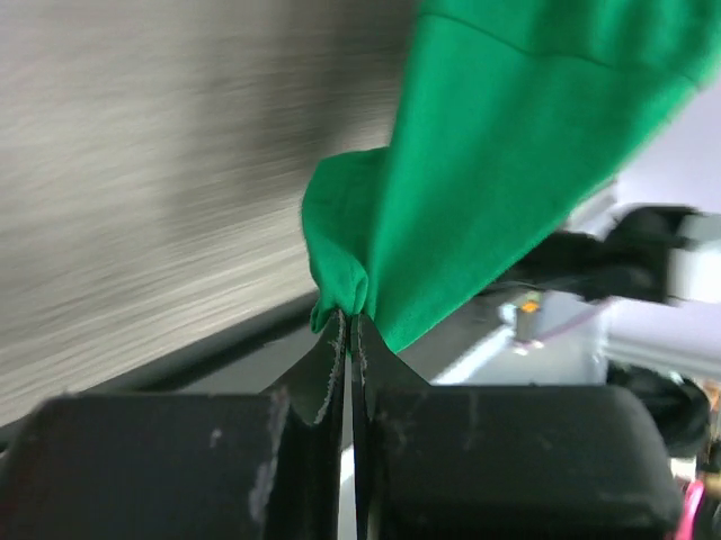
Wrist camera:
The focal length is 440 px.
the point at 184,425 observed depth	3.3 cm
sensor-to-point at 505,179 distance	17.8 cm
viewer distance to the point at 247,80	22.4 cm
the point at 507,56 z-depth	18.5 cm
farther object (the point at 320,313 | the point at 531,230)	the point at 531,230
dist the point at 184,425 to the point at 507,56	19.8 cm
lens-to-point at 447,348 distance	39.7 cm
